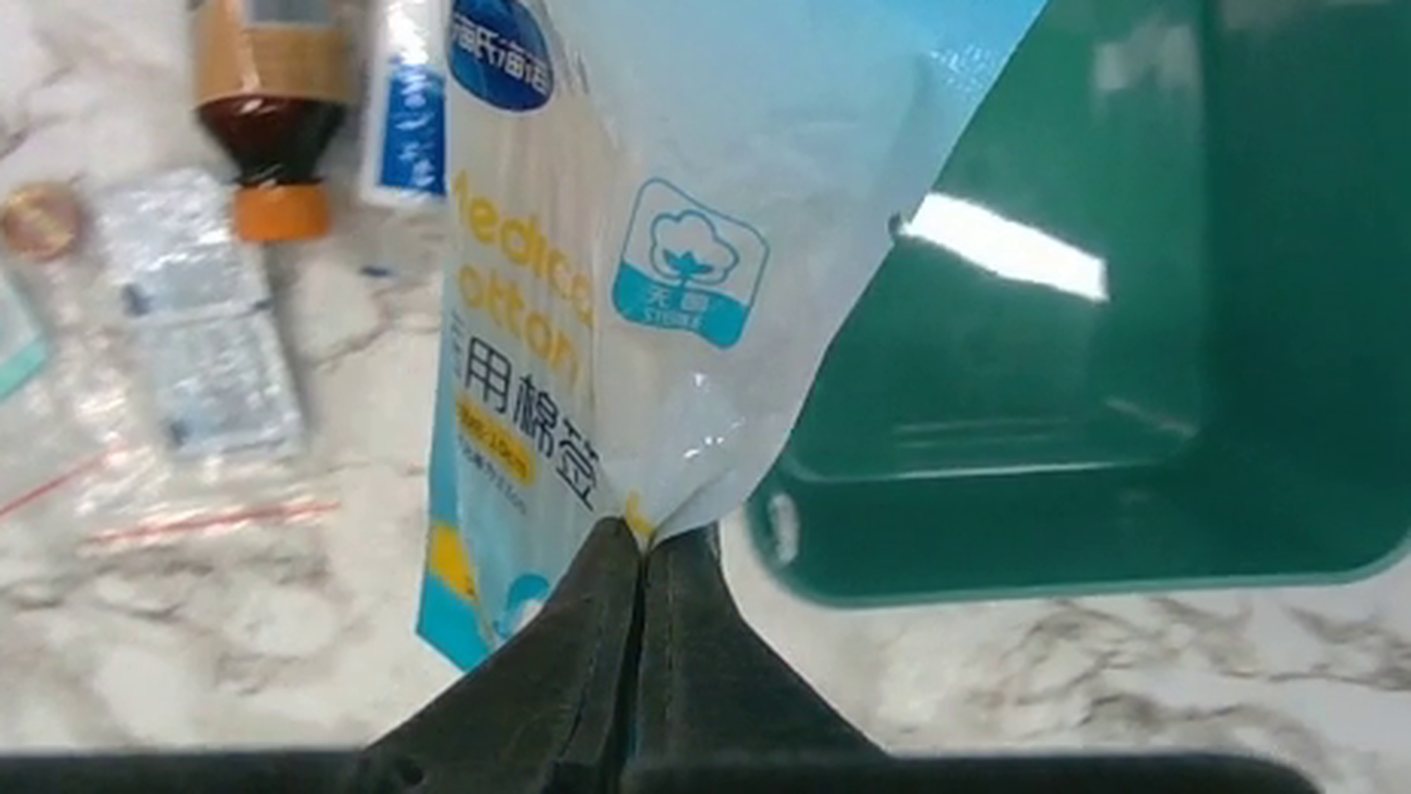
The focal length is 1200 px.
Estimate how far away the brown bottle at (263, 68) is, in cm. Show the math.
Actual size ≈ 4.4 cm
Opposite edges: (196, 74), (347, 62)
Size in pixels = √((347 − 196)² + (74 − 62)²) = 151 px
Depth = focal length × actual size / size in pixels = 1200 × 4.4 / 151 = 35.0 cm
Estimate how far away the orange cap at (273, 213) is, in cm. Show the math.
Actual size ≈ 2.7 cm
Opposite edges: (235, 215), (326, 211)
Size in pixels = √((326 − 235)² + (215 − 211)²) = 91 px
Depth = focal length × actual size / size in pixels = 1200 × 2.7 / 91 = 35.6 cm
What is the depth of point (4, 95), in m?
0.399
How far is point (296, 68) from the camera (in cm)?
35.3
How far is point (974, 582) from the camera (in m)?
0.285
